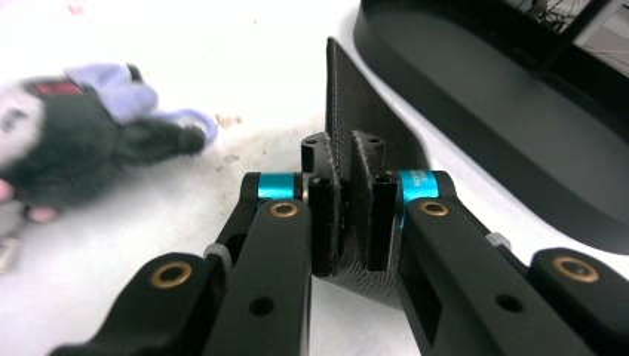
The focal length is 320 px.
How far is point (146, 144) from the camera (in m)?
0.152
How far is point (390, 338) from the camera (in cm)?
15.5
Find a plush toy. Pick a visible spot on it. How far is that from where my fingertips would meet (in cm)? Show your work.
Where the fingertips would meet: pixel (339, 196), depth: about 11.2 cm
Plush toy: pixel (83, 128), depth: about 13.8 cm
Ahead = object depth - fingertip depth = 13.8 - 11.2 = 2.6 cm
Right of the fingertips: about -10.8 cm
Down from the fingertips: about -2.8 cm
Distance = sqrt(ahead^2 + right^2 + down^2) = sqrt(2.6^2 + (-10.8)^2 + (-2.8)^2) = 11.5 cm
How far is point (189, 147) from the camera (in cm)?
16.1
